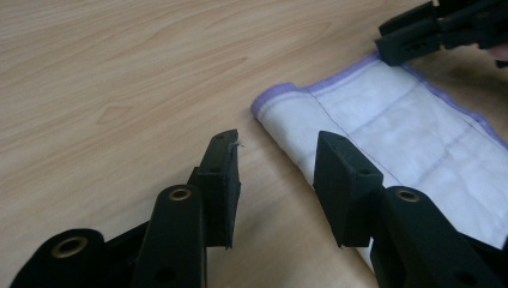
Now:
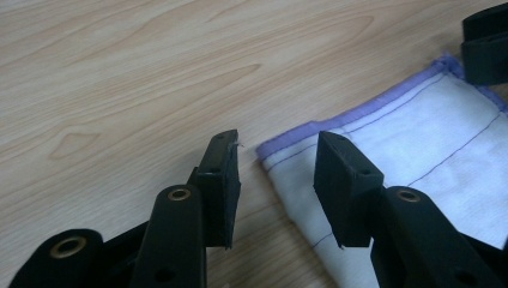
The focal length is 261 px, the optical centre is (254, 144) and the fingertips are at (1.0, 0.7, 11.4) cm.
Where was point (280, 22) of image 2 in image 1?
[260, 28]
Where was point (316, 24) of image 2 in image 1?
[287, 29]
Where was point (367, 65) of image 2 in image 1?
[326, 56]
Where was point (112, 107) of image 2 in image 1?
[138, 89]
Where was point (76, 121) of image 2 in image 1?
[113, 99]
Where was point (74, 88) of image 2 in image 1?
[109, 77]
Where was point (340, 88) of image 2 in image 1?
[307, 71]
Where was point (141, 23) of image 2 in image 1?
[154, 32]
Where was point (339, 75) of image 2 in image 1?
[306, 63]
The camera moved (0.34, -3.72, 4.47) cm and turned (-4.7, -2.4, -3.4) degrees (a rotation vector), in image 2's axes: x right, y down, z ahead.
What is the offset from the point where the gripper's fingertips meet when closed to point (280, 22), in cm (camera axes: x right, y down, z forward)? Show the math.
Same point in image 1: (260, 28)
Lens distortion: small
Corrected for the turn = (260, 28) rotated by (4.7, 2.4, 3.4) degrees = (279, 2)
Disparity in y = 2 − 22 = -20 px
Pixels from centre = 2 − 144 = -142 px
Depth = (focal length × move down − pixels from centre × move ahead) ÷ disparity = (261 × (-3.72) − (-142) × 4.47) ÷ (-20) = (-970.92 − (-634.74)) ÷ (-20) = -336.18 ÷ (-20) = 16.8 cm
Right of the camera = (x − centre x) × depth ÷ focal length = (280 − 254) × 16.8 ÷ 261 = 1.7 cm
Down from the camera = (y − centre y) × depth ÷ focal length = (22 − 144) × 16.8 ÷ 261 = -7.9 cm
Offset = (right, down, depth) − fingertips = (1.7, -7.9, 16.8) − (1.0, 0.7, 11.4) = (0.7, -8.6, 5.4) cm
If I closed now, would that point be between the fingertips? no
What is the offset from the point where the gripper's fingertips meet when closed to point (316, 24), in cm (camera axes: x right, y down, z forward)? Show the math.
Same point in image 1: (287, 29)
Lens distortion: small
Corrected for the turn = (287, 29) rotated by (4.7, 2.4, 3.4) degrees = (308, 4)
Disparity in y = 4 − 24 = -20 px
Pixels from centre = 4 − 144 = -140 px
Depth = (focal length × move down − pixels from centre × move ahead) ÷ disparity = (261 × (-3.72) − (-140) × 4.47) ÷ (-20) = (-970.92 − (-625.8)) ÷ (-20) = -345.12 ÷ (-20) = 17.3 cm
Right of the camera = (x − centre x) × depth ÷ focal length = (316 − 254) × 17.3 ÷ 261 = 4.1 cm
Down from the camera = (y − centre y) × depth ÷ focal length = (24 − 144) × 17.3 ÷ 261 = -8.0 cm
Offset = (right, down, depth) − fingertips = (4.1, -8.0, 17.3) − (1.0, 0.7, 11.4) = (3.1, -8.7, 5.9) cm
If I closed now, would that point be between the fingertips? no
